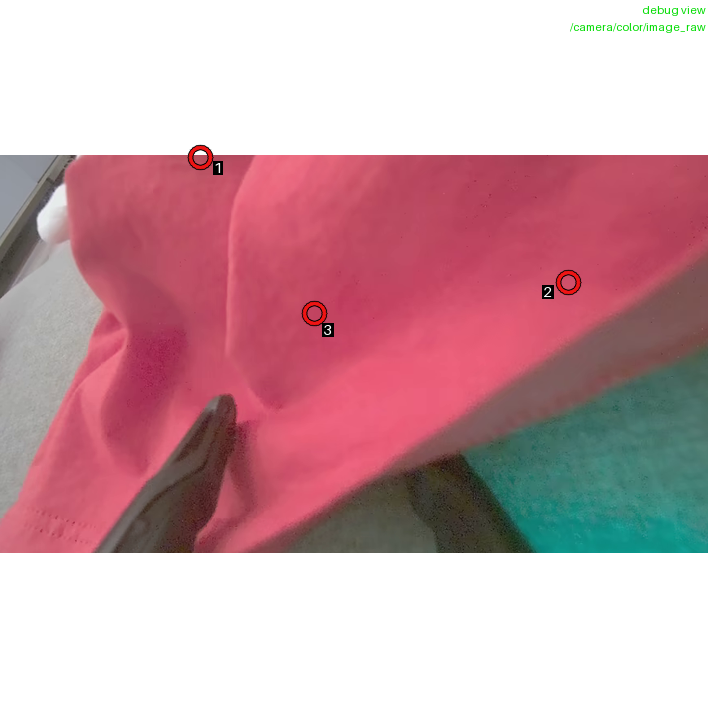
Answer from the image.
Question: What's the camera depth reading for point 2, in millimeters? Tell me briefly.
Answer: 68 millimetres or so.

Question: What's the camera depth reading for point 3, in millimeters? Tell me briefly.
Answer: Roughly 85 millimetres from the viewpoint.

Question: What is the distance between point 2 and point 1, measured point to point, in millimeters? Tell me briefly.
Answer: About 86 millimetres apart.

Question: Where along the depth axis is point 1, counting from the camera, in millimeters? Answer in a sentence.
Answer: It's 98 millimetres away.

